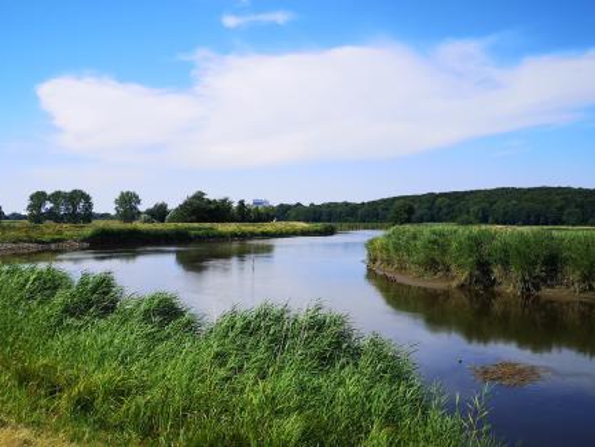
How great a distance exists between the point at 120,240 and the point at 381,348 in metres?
54.5

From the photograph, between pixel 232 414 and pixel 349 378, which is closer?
pixel 232 414

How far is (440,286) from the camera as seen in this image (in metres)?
27.4

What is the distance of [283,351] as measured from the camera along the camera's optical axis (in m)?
10.3

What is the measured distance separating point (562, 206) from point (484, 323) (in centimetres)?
6011

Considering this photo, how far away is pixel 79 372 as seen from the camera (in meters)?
7.53

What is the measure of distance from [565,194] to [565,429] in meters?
81.9

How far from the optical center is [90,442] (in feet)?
19.0

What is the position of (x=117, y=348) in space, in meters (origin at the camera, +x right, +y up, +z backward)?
(-2.96, -2.06, -8.66)

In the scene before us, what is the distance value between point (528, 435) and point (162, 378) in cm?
647

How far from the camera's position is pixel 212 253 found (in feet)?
158

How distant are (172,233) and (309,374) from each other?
59819mm

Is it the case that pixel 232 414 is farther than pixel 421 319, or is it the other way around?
pixel 421 319

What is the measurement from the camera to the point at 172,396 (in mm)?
7022

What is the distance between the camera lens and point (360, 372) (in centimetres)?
943

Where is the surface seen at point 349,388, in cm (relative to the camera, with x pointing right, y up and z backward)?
(73, -237, -793)

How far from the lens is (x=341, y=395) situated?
7.75 meters

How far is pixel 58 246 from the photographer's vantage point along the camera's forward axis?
51.8 m

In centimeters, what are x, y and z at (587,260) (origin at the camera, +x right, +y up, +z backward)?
(1125, -146, -2261)

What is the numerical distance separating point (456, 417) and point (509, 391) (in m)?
5.23

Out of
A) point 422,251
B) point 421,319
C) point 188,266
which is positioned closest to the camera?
point 421,319

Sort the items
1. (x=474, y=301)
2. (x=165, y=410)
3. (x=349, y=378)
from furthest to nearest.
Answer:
(x=474, y=301) > (x=349, y=378) > (x=165, y=410)

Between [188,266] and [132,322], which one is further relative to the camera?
[188,266]
